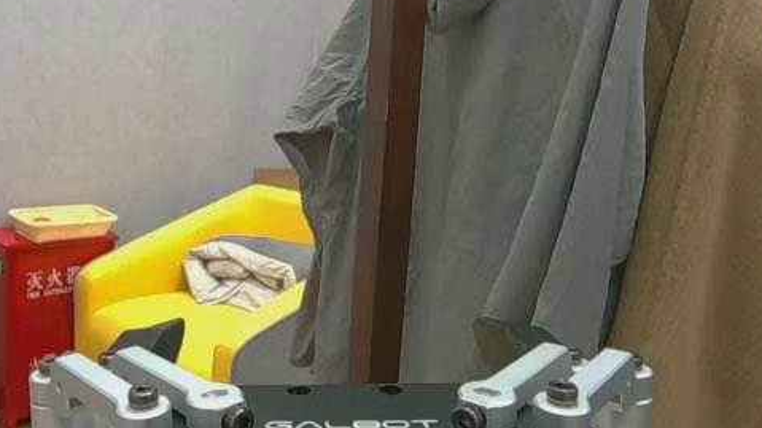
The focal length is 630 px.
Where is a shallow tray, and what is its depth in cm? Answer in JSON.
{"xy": [62, 221], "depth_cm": 190.0}
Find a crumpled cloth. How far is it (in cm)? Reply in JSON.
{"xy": [237, 269], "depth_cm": 199.6}
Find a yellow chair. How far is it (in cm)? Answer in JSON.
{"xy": [185, 256], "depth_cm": 208.4}
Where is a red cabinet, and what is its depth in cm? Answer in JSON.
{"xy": [40, 322], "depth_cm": 186.3}
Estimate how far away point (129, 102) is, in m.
2.213
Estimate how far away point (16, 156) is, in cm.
197.4
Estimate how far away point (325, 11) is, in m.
2.748
